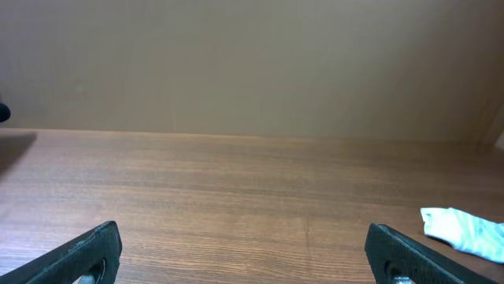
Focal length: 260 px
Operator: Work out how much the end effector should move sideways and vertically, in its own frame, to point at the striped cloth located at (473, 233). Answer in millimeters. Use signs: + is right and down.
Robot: [289, 174]
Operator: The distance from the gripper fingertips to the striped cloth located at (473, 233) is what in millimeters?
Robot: 382
